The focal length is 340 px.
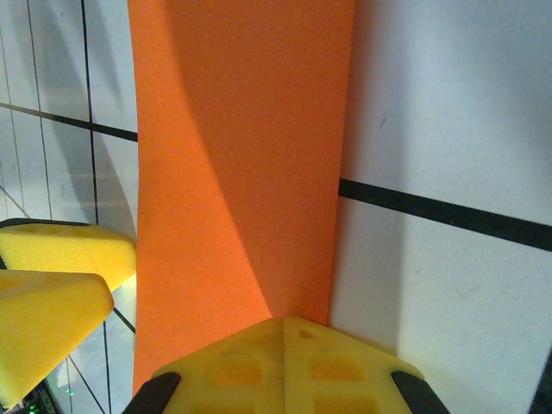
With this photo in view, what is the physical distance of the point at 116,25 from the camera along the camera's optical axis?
0.463 feet

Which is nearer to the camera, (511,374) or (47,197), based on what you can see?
(511,374)

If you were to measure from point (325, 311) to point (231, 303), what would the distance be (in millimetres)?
38

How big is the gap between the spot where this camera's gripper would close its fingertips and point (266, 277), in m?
0.02

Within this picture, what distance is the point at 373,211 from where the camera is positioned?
7.3 cm

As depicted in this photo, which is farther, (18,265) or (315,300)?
(18,265)

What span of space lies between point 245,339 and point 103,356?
0.640ft

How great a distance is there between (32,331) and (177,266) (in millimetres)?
49

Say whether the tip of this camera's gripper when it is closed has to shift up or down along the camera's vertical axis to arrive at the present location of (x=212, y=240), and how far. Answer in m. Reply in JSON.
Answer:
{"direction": "up", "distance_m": 0.025}

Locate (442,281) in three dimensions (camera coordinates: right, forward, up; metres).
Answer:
(0.032, 0.065, -0.014)

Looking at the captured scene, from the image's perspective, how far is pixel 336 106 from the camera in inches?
2.89

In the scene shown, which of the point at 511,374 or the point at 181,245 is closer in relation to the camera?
the point at 511,374

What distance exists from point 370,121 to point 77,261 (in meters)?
0.15

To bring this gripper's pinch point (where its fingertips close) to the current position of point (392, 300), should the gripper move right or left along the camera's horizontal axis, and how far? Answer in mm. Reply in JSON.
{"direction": "right", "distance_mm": 23}

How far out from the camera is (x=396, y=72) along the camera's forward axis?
0.213 feet

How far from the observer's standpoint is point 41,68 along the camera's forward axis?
22.4cm

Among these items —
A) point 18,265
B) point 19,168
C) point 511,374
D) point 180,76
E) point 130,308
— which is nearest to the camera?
point 511,374

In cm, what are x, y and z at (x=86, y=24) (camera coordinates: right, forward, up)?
(-9.1, 16.2, 9.0)

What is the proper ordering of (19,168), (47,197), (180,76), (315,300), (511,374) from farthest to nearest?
1. (19,168)
2. (47,197)
3. (180,76)
4. (315,300)
5. (511,374)

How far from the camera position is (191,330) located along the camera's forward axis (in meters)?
0.13

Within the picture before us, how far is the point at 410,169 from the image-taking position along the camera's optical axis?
6.6 centimetres

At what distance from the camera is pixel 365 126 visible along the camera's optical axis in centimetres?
7.1

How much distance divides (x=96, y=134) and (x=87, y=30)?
0.161ft

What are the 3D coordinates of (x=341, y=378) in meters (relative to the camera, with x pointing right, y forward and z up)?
(0.014, 0.069, -0.034)

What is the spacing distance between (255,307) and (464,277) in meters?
0.06

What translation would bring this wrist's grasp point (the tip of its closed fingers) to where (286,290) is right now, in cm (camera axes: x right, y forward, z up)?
(0.1, -0.1, 1.3)

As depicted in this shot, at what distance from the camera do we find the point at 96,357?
236 millimetres
